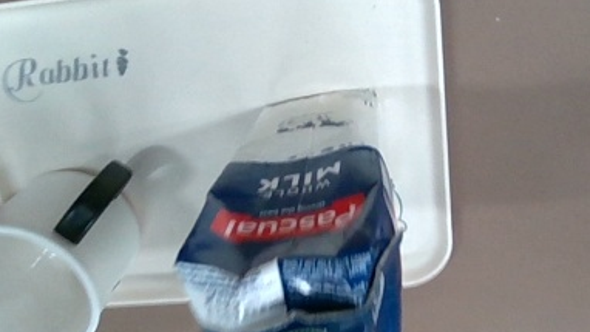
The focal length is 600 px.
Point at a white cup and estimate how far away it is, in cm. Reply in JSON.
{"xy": [30, 278], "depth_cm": 39.1}
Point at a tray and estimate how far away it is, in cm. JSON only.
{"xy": [74, 79], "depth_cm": 37.4}
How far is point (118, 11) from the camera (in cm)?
35.3
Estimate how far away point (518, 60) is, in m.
0.35
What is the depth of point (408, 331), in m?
0.45
